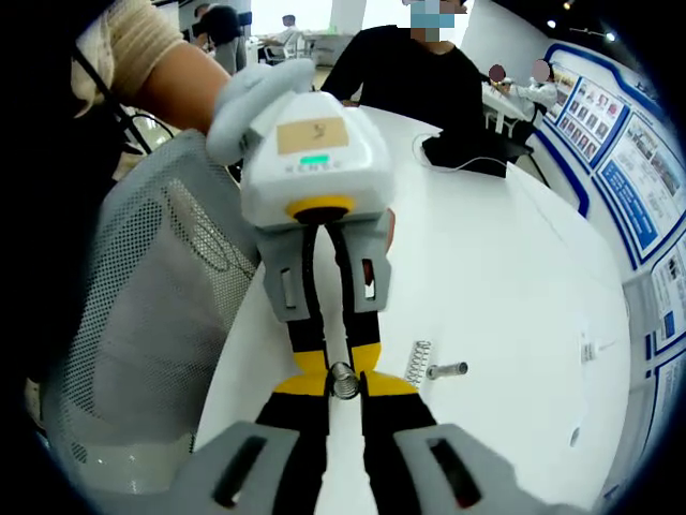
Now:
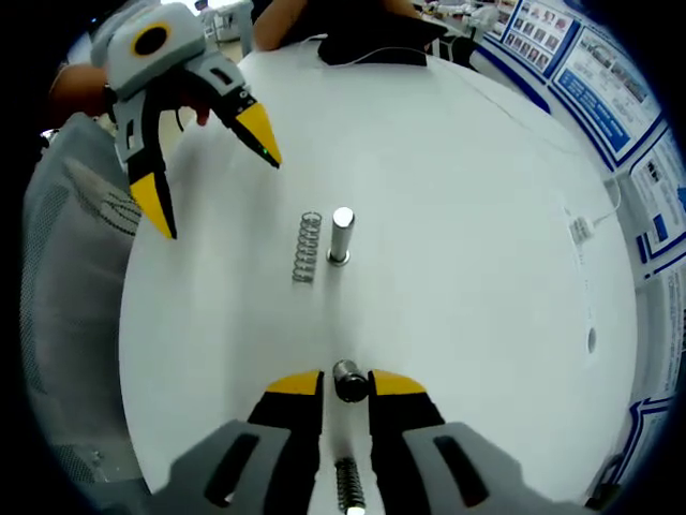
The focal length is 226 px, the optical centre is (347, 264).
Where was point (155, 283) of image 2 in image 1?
[274, 358]
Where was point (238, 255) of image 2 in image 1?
hidden
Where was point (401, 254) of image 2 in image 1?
[470, 374]
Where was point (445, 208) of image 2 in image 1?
[502, 341]
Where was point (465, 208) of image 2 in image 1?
[514, 341]
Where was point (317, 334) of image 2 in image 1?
hidden
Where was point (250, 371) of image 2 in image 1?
[357, 441]
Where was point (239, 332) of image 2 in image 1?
[356, 415]
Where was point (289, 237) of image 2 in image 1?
[405, 353]
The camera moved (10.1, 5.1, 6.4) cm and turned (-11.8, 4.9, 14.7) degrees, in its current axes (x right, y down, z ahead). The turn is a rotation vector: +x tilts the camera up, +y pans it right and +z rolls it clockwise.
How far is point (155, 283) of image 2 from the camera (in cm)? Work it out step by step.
In image 1: (274, 358)
Lens distortion: too large to triangulate
Depth by eye: about 14.7 cm
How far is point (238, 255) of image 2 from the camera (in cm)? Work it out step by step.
In image 1: hidden, so can't triangulate
Depth by eye: about 16.3 cm
